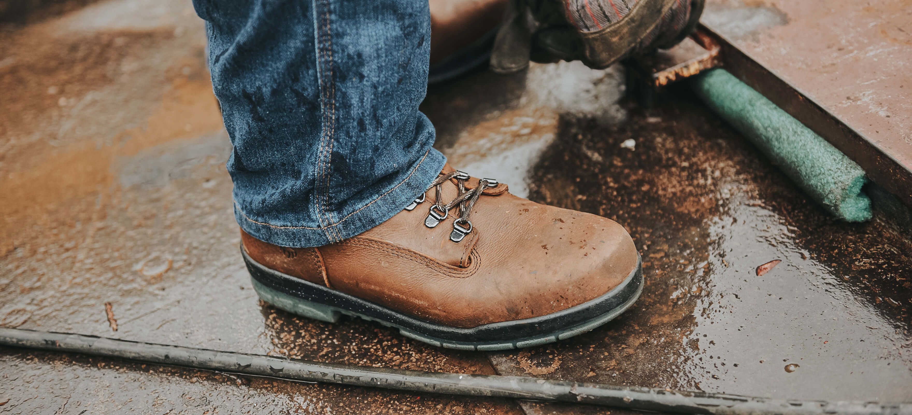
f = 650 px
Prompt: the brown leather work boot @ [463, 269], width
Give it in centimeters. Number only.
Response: 12.9

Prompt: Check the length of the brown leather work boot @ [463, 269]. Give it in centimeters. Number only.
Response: 28.8

